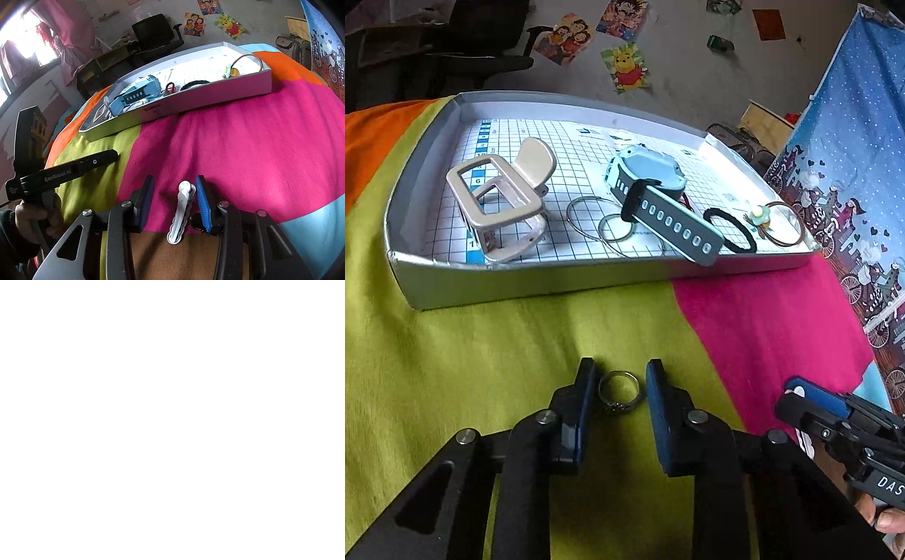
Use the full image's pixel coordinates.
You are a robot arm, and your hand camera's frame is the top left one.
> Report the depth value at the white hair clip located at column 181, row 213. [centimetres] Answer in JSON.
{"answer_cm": 9.5}
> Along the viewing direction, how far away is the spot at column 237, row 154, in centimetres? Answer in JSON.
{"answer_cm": 11.5}
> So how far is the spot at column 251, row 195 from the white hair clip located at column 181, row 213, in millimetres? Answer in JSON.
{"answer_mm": 58}
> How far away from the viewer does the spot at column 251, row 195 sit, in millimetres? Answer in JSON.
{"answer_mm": 88}
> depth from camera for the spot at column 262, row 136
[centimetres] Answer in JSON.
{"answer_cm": 11.3}
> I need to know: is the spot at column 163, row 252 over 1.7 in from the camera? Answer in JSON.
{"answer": true}
